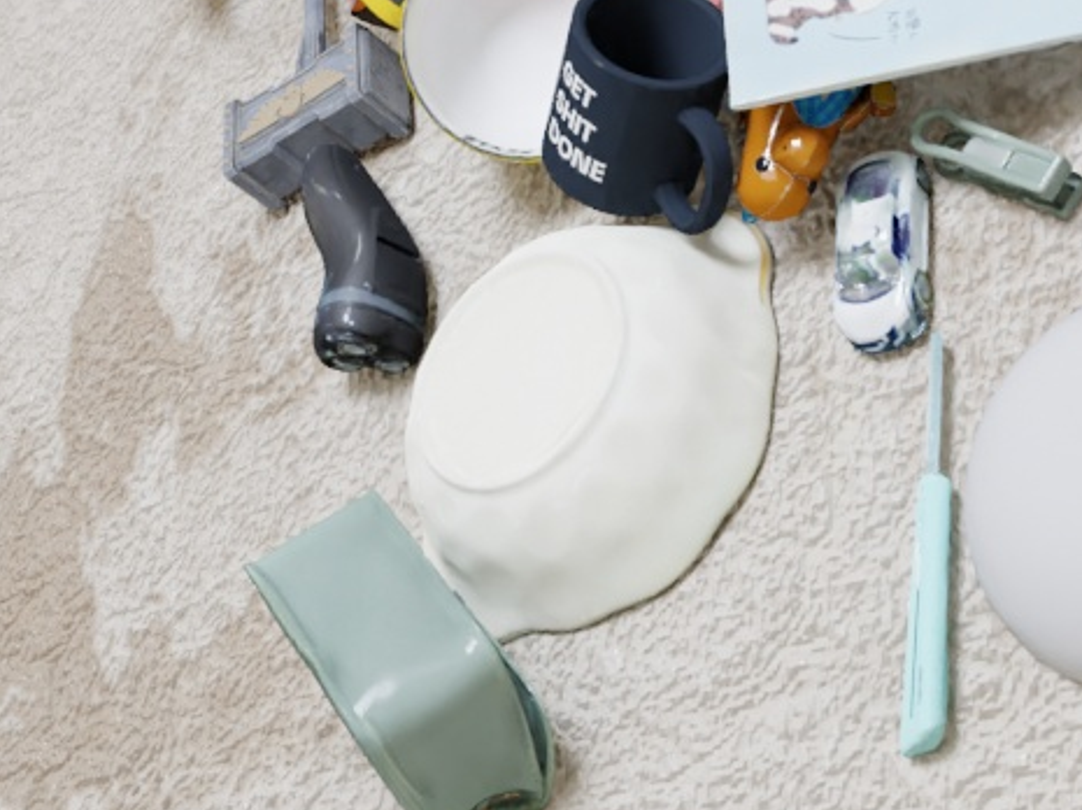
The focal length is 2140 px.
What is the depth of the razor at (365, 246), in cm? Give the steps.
Opposite edges: (348, 147), (368, 370)
Actual size parallel to the image plane ≈ 10.9 cm
Size in the image = √((368 − 348)² + (370 − 147)²) = 224 px
Distance = focal length × actual size / size in the image = 2140 × 10.9 / 224 = 104.1 cm
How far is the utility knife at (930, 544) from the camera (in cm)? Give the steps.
Opposite edges: (944, 340), (920, 758)
Actual size parallel to the image plane ≈ 15.5 cm
Size in the image = √((944 − 920)² + (758 − 340)²) = 419 px
Distance = focal length × actual size / size in the image = 2140 × 15.5 / 419 = 79.2 cm
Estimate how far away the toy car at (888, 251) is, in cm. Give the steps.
Opposite edges: (883, 151), (882, 353)
Actual size parallel to the image plane ≈ 8.2 cm
Size in the image = √((883 − 882)² + (353 − 151)²) = 202 px
Distance = focal length × actual size / size in the image = 2140 × 8.2 / 202 = 86.9 cm
